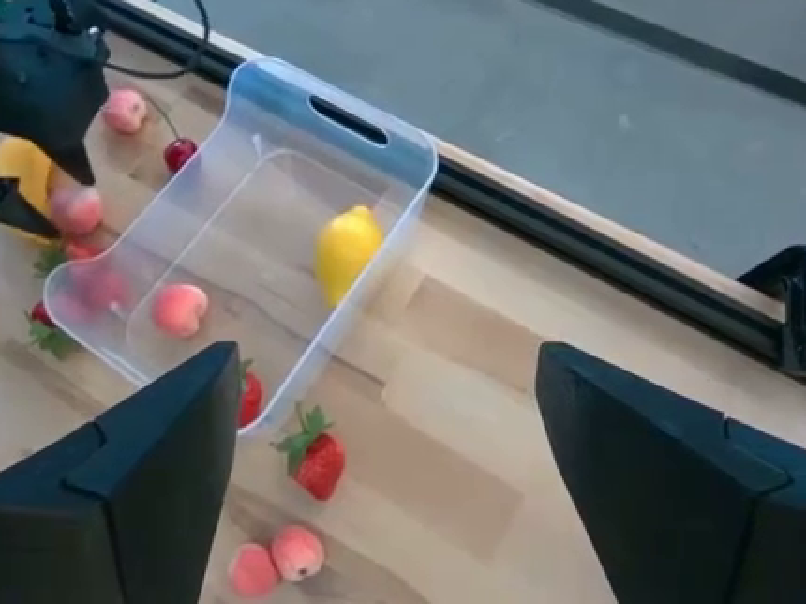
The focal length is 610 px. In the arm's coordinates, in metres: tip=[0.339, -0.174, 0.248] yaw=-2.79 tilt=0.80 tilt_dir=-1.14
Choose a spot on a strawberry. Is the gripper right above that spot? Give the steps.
Strawberry: pixel (315, 453)
Spot straight below the gripper: (406, 493)
Gap right in the picture ≈ -0.048 m
Gap up in the picture ≈ 0.019 m
Picture right, in the arm's axes = (cos(yaw), sin(yaw)) = (cos(-2.79), sin(-2.79)) = (-0.939, -0.344)
Picture up, in the arm's axes = (-sin(yaw), cos(yaw)) = (0.344, -0.939)
Move = gap right · picture right + gap up · picture up = -0.048 · (-0.939, -0.344) + 0.019 · (0.344, -0.939) = (0.052, -0.001) m
Target = tip + move = (0.339, -0.174) + (0.052, -0.001) = (0.391, -0.175) m
Length of the move = √(0.052² + (-0.001)²) = 0.052 m
Lined up (within 0.02 m)? 0.052 ≥ 0.02, so no
